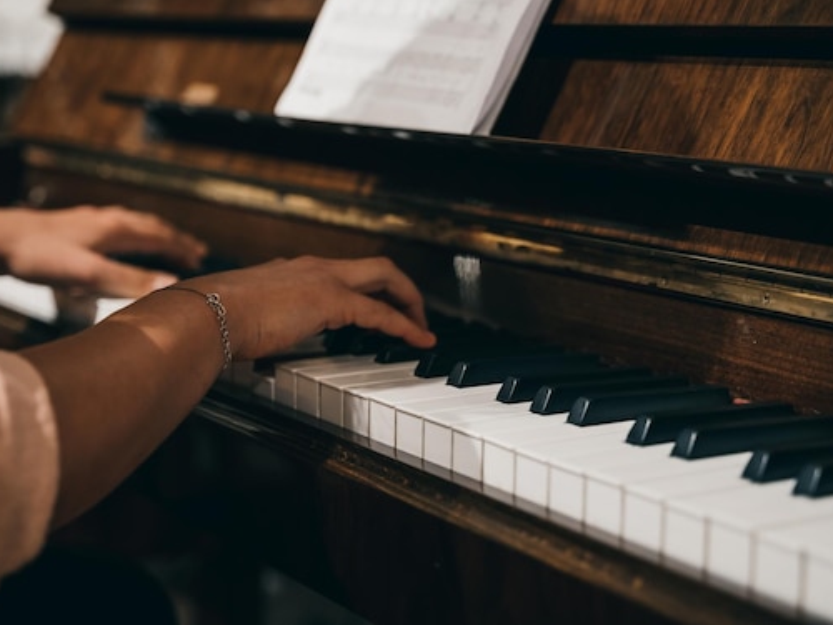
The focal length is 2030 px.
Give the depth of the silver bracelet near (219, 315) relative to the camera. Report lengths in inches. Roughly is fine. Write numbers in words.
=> forty-one inches
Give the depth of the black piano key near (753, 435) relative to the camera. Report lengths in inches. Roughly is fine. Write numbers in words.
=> thirty-eight inches
